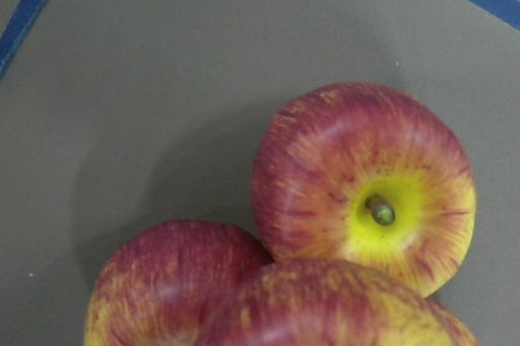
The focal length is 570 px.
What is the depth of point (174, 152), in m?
0.215
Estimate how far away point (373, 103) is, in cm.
16.5
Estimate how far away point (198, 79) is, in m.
0.213
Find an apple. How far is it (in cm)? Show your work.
Location: (362, 178)
Opposite edges: (257, 154), (475, 208)
Span in pixels = √((475 - 257)² + (208 - 154)²) = 225 px
Physical span ≈ 6.6 cm
Depth = focal length · physical span / span in pixels = 570 · 6.6 / 225 = 16.7 cm
